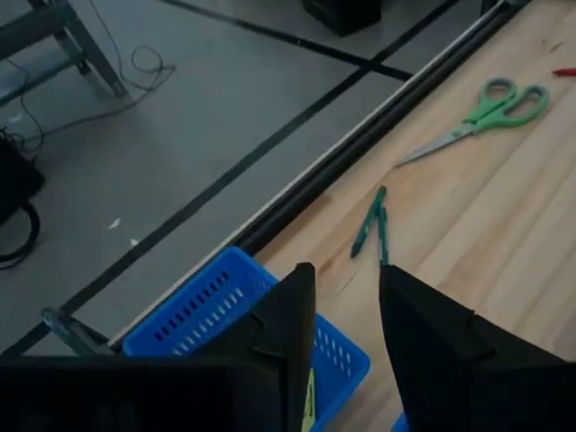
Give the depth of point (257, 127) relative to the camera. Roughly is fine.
Around 1.9 m

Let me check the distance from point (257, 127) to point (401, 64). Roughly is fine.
Around 0.8 m

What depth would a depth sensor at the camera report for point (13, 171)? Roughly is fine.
Around 1.9 m

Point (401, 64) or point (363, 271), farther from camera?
Point (401, 64)

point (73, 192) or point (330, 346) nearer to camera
Point (330, 346)

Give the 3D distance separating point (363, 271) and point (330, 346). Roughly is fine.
Around 0.1 m

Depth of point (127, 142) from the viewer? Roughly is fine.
Around 2.1 m

